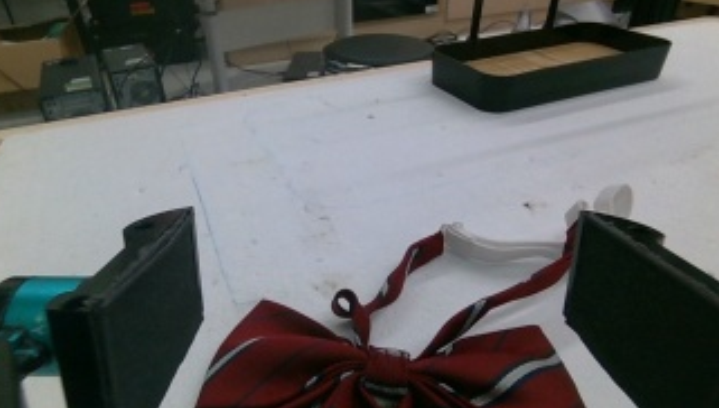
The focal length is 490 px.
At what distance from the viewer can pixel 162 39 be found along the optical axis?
8.357 feet

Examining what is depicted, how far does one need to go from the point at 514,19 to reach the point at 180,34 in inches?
79.46

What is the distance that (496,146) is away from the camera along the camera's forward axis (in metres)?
0.342

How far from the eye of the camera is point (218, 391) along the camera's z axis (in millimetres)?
167

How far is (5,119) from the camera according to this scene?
204.7cm

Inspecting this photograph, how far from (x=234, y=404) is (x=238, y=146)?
0.715 ft

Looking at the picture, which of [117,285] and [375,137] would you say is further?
[375,137]

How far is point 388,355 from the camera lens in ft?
0.553

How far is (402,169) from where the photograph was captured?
0.316 meters

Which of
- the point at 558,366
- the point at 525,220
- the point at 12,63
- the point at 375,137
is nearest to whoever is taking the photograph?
the point at 558,366

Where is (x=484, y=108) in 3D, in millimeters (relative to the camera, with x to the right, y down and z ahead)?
(99, -76, 394)

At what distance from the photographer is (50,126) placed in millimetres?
385

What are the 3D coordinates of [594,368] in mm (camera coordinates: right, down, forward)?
(89, 62, 186)

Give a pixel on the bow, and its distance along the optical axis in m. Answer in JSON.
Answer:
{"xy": [388, 400], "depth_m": 0.164}

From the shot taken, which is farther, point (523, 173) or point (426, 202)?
point (523, 173)

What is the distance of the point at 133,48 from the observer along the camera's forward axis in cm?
171.1

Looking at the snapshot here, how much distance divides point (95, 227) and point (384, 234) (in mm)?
161

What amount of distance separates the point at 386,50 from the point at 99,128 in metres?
1.032
